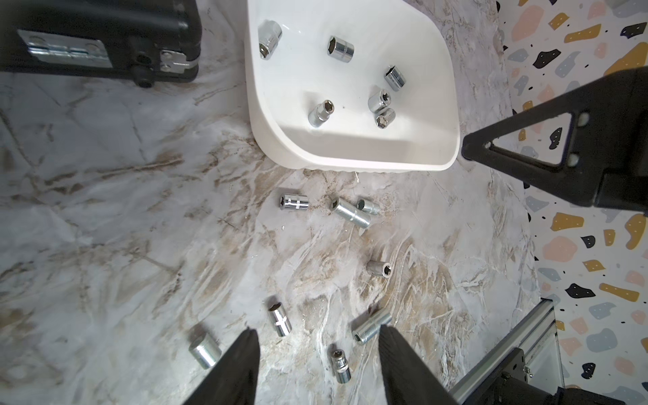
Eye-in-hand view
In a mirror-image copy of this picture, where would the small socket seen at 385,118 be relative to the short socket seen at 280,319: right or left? left
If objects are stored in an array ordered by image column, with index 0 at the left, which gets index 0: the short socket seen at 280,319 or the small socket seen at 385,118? the short socket
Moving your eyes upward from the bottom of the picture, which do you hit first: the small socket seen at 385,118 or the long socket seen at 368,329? the long socket
